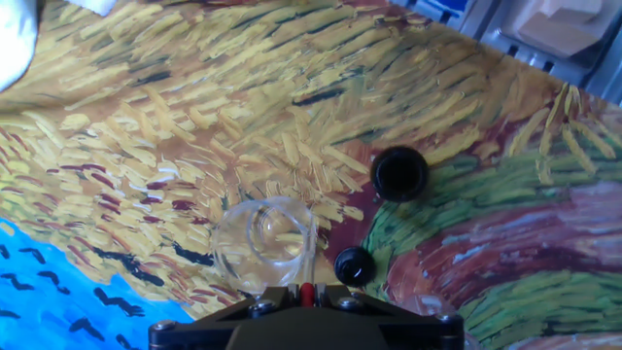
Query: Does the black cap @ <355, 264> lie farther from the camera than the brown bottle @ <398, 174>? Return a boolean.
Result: true
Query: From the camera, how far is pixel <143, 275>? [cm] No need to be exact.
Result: 53 centimeters
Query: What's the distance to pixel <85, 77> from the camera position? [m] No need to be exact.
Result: 0.53 meters
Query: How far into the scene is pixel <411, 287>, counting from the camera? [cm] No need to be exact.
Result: 48 centimeters
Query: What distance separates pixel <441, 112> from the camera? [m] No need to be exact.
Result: 0.48 meters
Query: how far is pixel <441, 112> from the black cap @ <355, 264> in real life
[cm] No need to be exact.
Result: 19 centimeters
